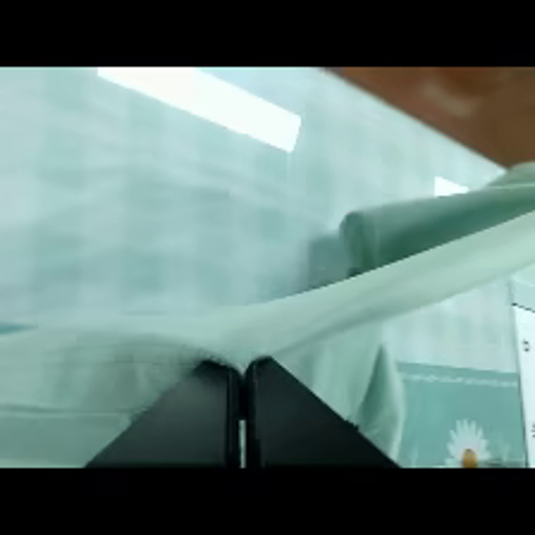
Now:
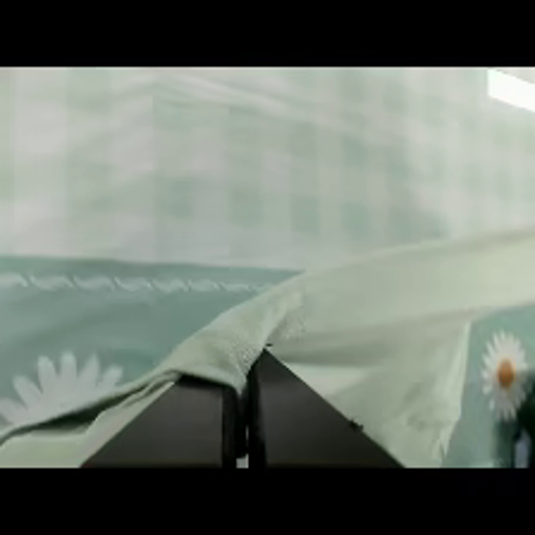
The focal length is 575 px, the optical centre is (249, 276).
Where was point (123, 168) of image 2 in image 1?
[98, 237]
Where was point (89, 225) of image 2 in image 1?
[58, 292]
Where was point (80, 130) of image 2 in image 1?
[57, 196]
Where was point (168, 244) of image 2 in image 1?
[139, 318]
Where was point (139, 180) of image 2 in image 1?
[114, 250]
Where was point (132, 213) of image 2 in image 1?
[104, 283]
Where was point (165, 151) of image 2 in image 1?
[143, 224]
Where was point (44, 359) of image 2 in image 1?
out of view
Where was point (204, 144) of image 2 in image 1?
[181, 220]
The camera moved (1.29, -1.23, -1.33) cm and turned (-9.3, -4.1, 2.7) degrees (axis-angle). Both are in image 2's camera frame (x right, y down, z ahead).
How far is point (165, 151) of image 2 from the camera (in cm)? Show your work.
In image 1: (143, 224)
Lens distortion: small
With the camera's turn undone = (143, 224) rotated by (9.3, 4.1, -2.7) degrees = (178, 133)
Parallax in y = 133 − 151 = -18 px
Pixels from centre = 133 − 276 = -143 px
Depth = (focal length × move down − pixels from centre × move ahead) / parallax = (575 × (-1.23) − (-143) × (-1.33)) / (-18) = (-707.25 − 190.19) / (-18) = -897.44 / (-18) = 49.9 cm
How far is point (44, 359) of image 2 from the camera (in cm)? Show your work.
In image 1: out of view, so can't triangulate
Depth ≈ 42.5 cm
